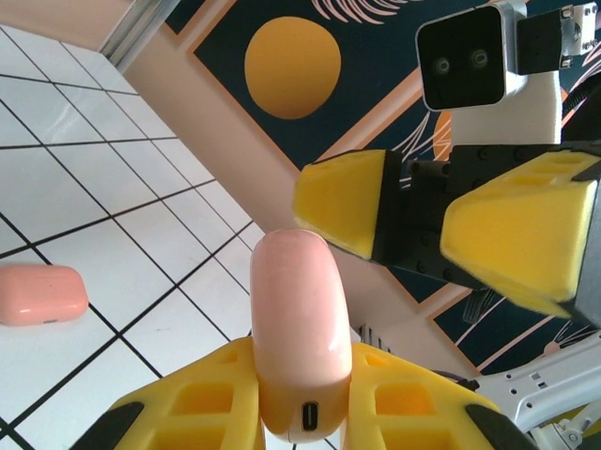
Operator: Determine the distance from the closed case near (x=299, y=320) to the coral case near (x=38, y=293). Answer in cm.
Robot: 25.5 cm.
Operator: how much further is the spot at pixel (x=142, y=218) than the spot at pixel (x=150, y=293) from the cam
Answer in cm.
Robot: 6.7 cm.
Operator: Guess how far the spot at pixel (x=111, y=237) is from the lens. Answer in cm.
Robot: 37.1 cm.
